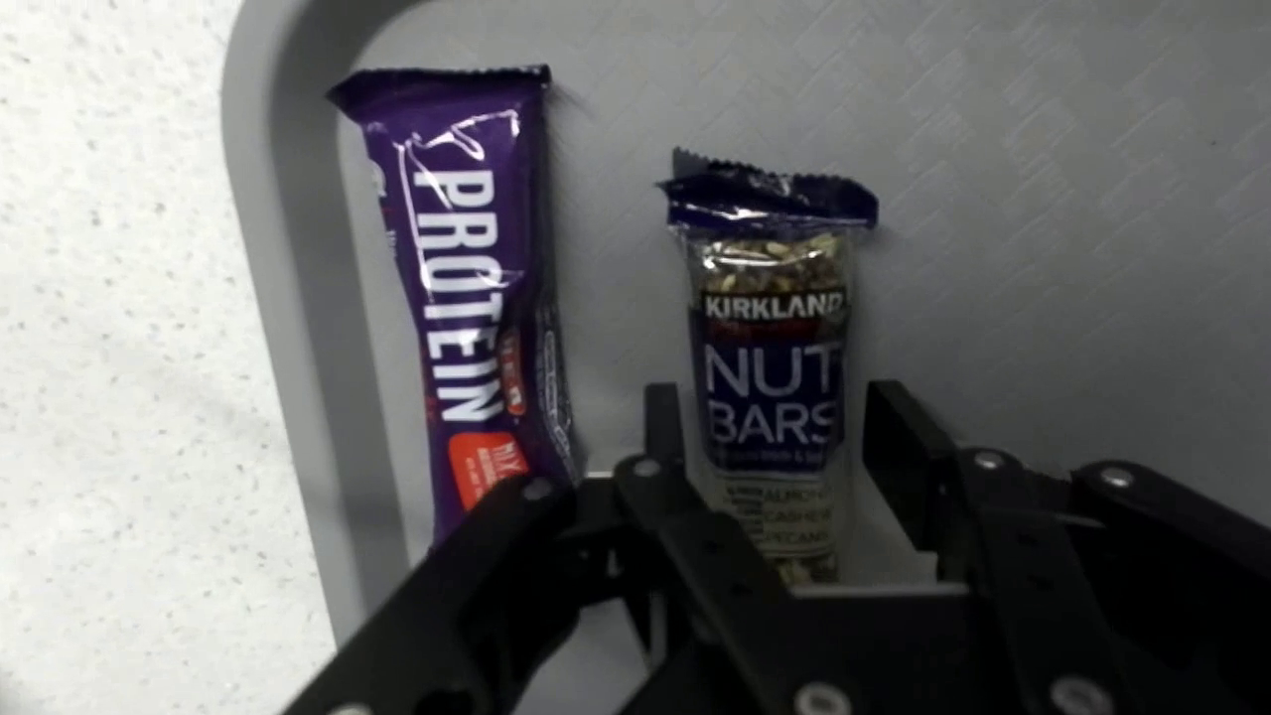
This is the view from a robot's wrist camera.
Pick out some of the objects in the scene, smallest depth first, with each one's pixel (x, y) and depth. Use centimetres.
Kirkland nut bar: [458, 158]; 15.5 cm
Kirkland nut bar: [769, 255]; 15.8 cm
gray plastic tray: [1069, 263]; 16.5 cm

